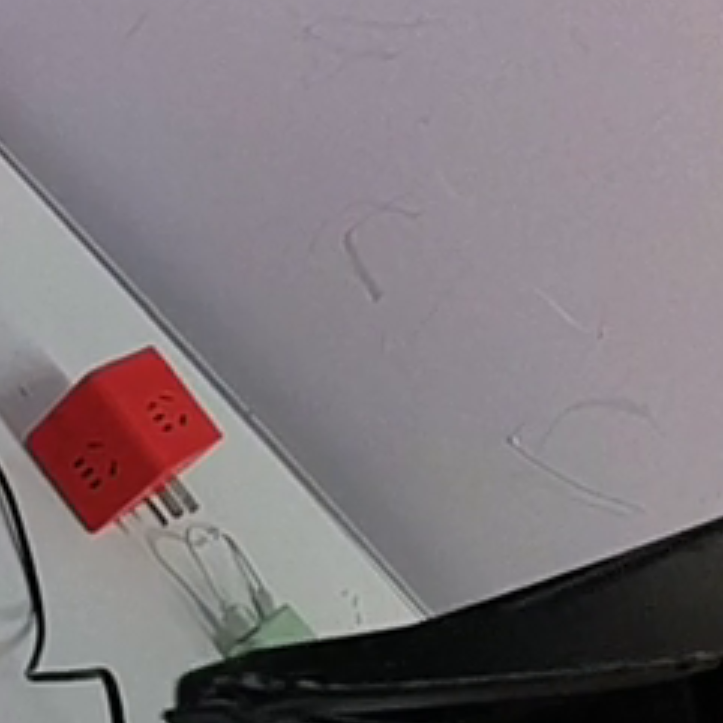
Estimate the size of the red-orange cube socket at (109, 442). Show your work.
Real span ≈ 7.8 cm
Opposite edges: (55, 485), (183, 385)
Apparent span = √((183 - 55)² + (485 - 385)²) = 162 px
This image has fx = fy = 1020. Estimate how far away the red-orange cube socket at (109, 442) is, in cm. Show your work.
Distance from the camera = focal length × real span / apparent span = 1020 × 7.8 / 162 = 49.1 cm
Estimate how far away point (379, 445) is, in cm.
64.7
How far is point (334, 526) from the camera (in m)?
0.64
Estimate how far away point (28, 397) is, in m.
0.51
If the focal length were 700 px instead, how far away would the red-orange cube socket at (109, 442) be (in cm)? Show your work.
Distance from the camera = focal length × real span / apparent span = 700 × 7.8 / 162 = 33.7 cm
